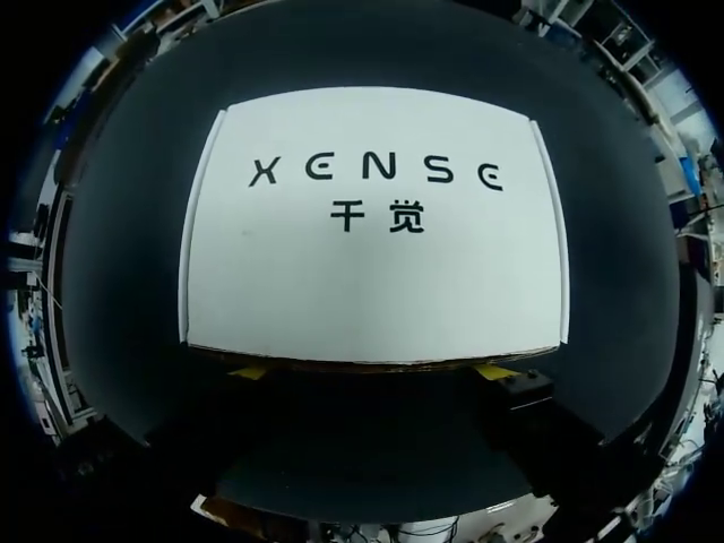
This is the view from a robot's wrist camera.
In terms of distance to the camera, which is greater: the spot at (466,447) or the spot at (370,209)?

spot at (466,447)

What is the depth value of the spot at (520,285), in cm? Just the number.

10.6

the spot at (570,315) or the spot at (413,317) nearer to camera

spot at (413,317)

